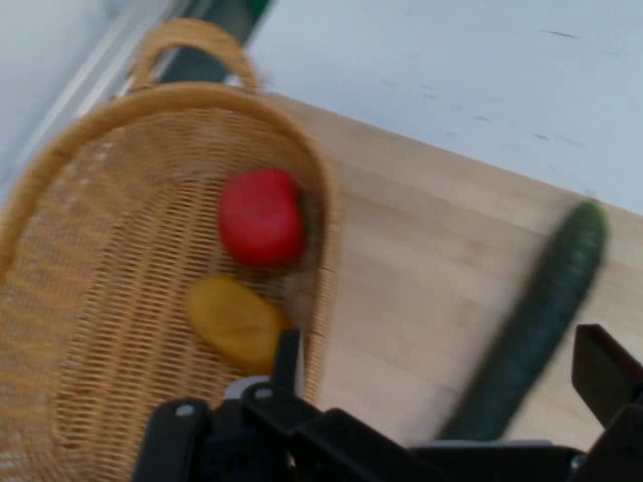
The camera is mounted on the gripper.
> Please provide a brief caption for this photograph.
Wicker basket of produce beside a cucumber
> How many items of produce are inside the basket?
Two
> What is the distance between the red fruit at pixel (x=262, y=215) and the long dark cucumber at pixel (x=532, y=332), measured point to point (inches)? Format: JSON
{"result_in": 7.8}
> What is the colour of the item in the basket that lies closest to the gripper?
Yellow
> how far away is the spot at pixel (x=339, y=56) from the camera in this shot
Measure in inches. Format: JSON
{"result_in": 24.2}
